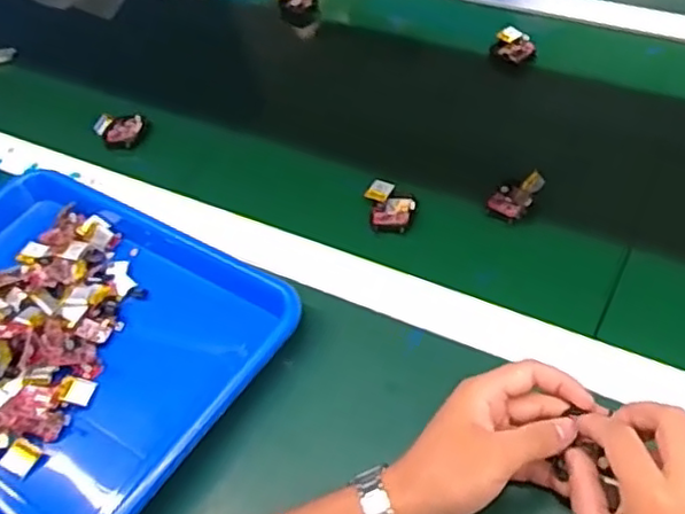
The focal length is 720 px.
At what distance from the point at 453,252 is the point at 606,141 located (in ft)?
0.746

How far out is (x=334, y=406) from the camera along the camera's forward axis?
0.520m

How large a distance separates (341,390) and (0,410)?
0.239 m

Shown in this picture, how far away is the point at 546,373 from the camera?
0.426 meters

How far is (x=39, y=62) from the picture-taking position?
1779 mm

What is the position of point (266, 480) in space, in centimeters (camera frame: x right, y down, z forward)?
(-4.7, 15.1, 50.0)

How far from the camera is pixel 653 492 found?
336mm

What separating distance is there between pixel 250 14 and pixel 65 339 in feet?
5.284

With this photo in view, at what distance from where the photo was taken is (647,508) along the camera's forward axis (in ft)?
1.100

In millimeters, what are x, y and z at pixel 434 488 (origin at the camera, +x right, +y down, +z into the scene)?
(54, 130, 400)

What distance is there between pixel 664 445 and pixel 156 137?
57.1cm

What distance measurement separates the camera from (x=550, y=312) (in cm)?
54.2

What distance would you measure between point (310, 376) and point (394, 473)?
0.134m

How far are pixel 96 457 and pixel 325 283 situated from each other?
0.372m

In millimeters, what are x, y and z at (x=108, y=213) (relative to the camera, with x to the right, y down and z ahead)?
(-198, -38, 666)

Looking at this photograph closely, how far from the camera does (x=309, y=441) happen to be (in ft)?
1.677

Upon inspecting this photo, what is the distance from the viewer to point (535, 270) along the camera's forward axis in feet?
1.849

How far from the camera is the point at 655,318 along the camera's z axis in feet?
1.670
